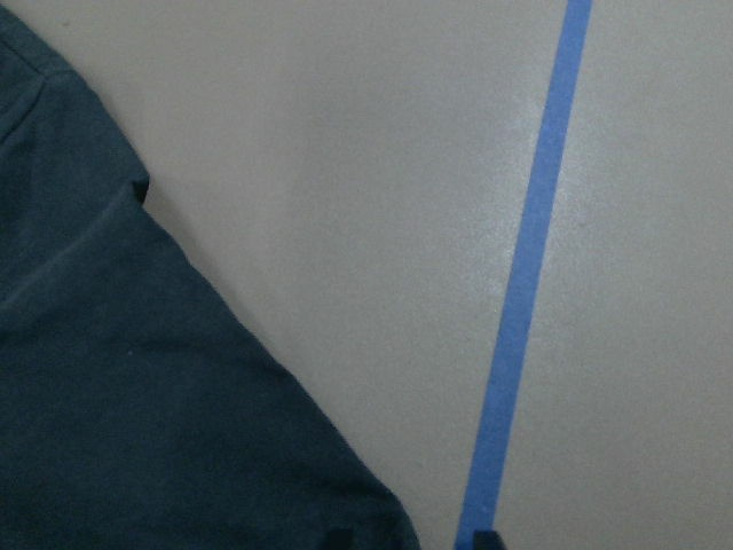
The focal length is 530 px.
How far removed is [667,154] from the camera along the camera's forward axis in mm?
200

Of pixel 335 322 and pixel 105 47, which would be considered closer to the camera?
pixel 335 322

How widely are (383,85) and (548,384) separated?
0.13 meters

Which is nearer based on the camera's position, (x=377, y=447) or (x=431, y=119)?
(x=377, y=447)

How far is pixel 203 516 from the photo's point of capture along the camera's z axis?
0.527 feet

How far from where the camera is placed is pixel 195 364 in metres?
0.18

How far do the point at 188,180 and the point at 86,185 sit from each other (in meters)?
0.04

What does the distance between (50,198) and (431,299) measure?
148mm

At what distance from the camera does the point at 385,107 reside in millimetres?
213

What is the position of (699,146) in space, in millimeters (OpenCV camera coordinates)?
(125, -48, 200)

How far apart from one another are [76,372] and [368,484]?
0.343ft

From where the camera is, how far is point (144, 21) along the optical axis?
0.23 m

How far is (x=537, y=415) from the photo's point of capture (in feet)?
0.56

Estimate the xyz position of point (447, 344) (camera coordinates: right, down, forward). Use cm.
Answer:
(2.7, 2.4, 17.8)

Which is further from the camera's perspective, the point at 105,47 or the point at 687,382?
the point at 105,47

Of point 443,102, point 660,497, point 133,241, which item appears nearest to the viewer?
point 660,497

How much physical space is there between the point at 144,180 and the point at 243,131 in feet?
0.14

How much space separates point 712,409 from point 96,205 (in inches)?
8.86

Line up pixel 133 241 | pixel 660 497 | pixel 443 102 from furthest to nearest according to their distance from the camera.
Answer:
pixel 443 102
pixel 133 241
pixel 660 497

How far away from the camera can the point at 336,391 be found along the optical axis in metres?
0.17

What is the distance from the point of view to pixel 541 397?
171 millimetres

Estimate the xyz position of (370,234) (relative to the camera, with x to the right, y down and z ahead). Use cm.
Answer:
(0.1, -1.4, 19.4)

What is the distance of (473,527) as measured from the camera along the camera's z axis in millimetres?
159
